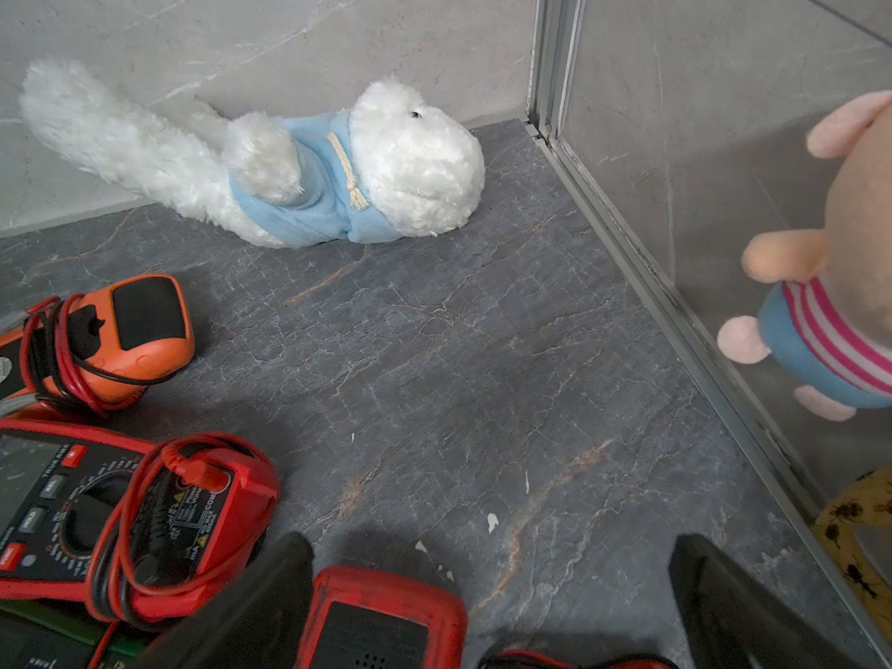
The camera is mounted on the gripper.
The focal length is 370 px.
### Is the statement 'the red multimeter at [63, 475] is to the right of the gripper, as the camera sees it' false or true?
False.

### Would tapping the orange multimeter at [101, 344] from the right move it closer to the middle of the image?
No.

